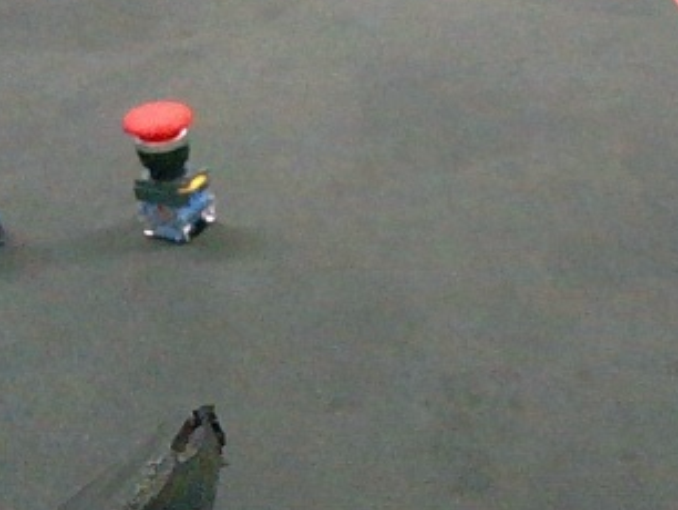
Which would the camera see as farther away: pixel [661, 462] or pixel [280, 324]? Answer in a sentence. Pixel [280, 324] sits farther back.
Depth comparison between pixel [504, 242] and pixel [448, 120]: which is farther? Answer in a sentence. Pixel [448, 120] is further.
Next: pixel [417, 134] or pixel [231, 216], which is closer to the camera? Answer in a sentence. It's pixel [231, 216].
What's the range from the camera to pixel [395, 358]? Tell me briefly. 45.3 centimetres or so.
